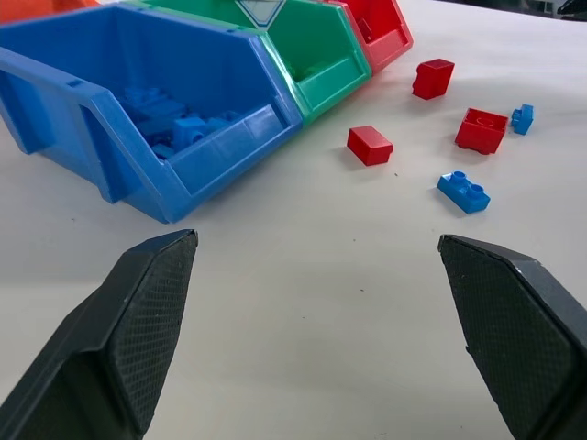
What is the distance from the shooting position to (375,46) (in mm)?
332

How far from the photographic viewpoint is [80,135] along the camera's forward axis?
0.20 meters

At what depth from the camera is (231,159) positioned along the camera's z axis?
7.68 inches

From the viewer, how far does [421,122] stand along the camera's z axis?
0.31 meters

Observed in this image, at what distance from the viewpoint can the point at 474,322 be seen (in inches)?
3.31

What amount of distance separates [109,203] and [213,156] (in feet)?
0.29

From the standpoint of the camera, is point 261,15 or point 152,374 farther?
point 261,15

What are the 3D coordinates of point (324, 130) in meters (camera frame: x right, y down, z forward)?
(0.025, -0.074, 0.293)

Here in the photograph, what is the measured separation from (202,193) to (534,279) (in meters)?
0.15

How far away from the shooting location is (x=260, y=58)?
21.7 cm

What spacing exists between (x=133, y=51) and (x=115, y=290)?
10.99 inches

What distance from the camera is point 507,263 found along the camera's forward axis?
74 mm

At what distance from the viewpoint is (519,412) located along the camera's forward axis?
0.223ft

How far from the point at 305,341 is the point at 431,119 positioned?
24.5 centimetres

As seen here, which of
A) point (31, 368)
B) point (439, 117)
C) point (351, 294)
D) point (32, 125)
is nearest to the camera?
point (31, 368)

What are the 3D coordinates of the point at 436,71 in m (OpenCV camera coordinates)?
(0.131, -0.138, 0.329)

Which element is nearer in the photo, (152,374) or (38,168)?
(152,374)

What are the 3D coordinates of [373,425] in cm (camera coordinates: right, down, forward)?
(2.7, 6.8, 12.0)

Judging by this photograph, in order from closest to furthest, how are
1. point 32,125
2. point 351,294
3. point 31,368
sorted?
point 31,368, point 351,294, point 32,125

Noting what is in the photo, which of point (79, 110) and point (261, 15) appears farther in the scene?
point (261, 15)

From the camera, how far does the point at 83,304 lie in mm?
63

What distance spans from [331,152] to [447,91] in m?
0.18
